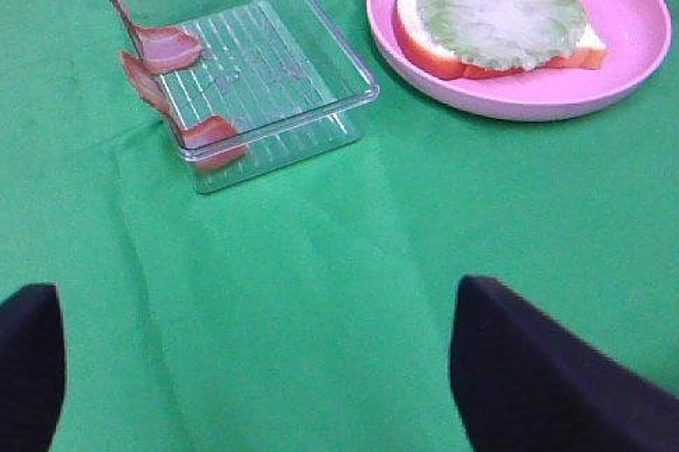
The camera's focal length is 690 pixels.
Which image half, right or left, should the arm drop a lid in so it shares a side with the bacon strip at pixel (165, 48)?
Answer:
Left.
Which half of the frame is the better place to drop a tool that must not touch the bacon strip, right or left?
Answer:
Right.
